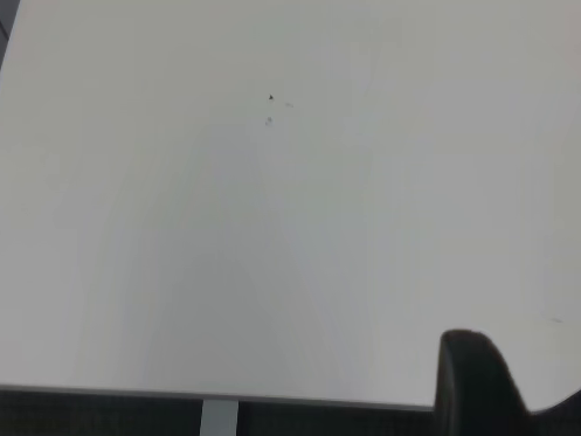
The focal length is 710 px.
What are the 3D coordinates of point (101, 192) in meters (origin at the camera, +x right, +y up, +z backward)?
(-0.141, 0.019, -0.534)

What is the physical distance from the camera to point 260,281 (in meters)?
0.502

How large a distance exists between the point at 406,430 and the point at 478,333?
81.5 cm

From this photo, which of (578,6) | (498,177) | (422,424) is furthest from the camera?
(422,424)

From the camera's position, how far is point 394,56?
0.587m

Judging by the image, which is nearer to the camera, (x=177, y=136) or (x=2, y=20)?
(x=177, y=136)

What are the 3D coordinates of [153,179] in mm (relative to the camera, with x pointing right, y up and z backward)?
(-103, 29, -539)

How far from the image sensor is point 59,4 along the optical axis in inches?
24.20

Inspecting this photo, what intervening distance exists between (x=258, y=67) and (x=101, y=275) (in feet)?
0.691

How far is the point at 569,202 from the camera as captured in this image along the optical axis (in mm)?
526

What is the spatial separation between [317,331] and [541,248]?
0.562 feet

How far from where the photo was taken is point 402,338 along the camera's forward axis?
0.483 metres

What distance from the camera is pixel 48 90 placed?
57.5cm

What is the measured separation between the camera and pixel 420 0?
2.011ft

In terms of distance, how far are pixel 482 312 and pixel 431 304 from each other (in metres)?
0.034

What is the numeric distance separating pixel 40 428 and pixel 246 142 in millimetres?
920

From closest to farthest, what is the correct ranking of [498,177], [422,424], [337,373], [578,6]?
[337,373]
[498,177]
[578,6]
[422,424]

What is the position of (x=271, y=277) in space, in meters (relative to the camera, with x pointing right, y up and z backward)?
(-0.013, -0.042, -0.503)

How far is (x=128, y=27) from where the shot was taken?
23.73 inches

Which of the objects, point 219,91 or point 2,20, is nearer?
point 219,91

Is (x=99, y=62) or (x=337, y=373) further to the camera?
(x=99, y=62)

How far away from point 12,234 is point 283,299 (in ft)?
0.663

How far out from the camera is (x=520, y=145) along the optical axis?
0.549 metres
